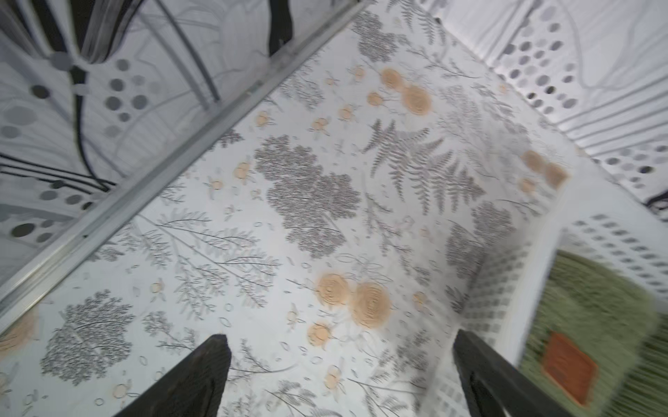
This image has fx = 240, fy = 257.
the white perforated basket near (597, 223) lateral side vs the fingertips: right
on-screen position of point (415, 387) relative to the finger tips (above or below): below
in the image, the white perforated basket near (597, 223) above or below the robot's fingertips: above
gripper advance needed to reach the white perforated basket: 114mm
